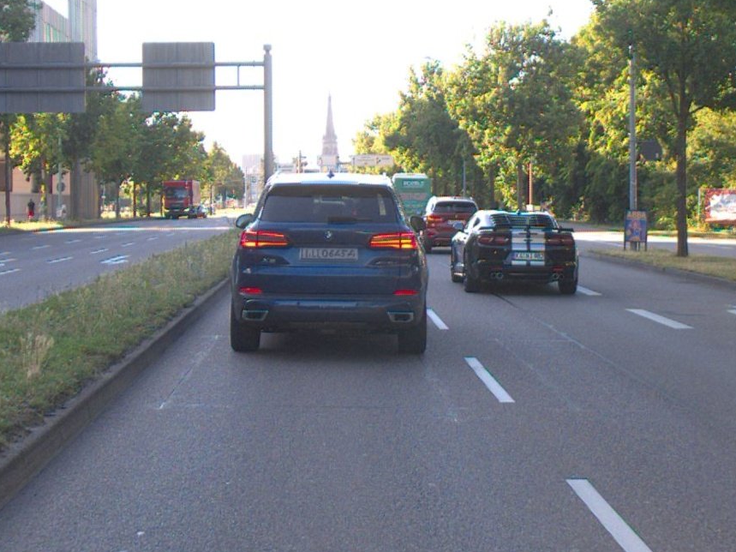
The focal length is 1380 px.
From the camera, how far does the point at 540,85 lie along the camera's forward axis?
62026 millimetres

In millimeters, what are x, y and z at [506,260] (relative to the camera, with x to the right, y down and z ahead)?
(2207, -240, 22056)

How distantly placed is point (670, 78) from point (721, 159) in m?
31.5

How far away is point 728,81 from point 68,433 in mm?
29276

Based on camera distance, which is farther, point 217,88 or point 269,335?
point 217,88

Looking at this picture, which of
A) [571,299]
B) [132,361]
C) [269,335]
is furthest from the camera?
[571,299]

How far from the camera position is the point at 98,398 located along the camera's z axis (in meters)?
9.68

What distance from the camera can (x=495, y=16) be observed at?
213 ft

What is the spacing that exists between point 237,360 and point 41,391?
4315mm

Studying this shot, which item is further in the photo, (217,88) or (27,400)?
(217,88)

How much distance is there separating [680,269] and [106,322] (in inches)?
708

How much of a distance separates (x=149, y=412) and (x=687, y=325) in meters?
9.30

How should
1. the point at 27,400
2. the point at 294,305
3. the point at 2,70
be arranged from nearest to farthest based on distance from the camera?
1. the point at 27,400
2. the point at 294,305
3. the point at 2,70

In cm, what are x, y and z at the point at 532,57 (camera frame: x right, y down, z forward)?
(764, -965, 6373)

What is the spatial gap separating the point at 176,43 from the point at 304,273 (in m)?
50.5

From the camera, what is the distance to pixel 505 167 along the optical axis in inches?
2583

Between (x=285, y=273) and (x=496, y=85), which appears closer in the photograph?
(x=285, y=273)

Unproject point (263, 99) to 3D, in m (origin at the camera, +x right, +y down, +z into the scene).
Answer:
(-4.67, -7.45, 61.24)

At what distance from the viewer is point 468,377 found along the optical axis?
39.9ft

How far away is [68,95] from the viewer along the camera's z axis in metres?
61.4

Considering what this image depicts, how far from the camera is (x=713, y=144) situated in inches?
2622

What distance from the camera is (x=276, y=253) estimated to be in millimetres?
12711

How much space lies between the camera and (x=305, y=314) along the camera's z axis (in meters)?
12.6
